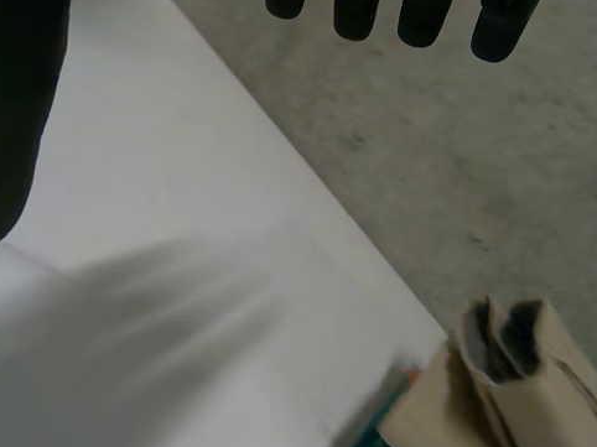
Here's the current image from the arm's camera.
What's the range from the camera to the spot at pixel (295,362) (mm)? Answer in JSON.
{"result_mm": 346}
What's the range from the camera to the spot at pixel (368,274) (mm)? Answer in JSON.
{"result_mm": 592}
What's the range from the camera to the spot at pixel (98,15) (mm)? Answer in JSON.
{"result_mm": 477}
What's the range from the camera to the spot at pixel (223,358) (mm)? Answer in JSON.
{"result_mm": 292}
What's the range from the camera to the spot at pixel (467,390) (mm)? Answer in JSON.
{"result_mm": 276}
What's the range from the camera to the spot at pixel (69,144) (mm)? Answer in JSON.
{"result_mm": 310}
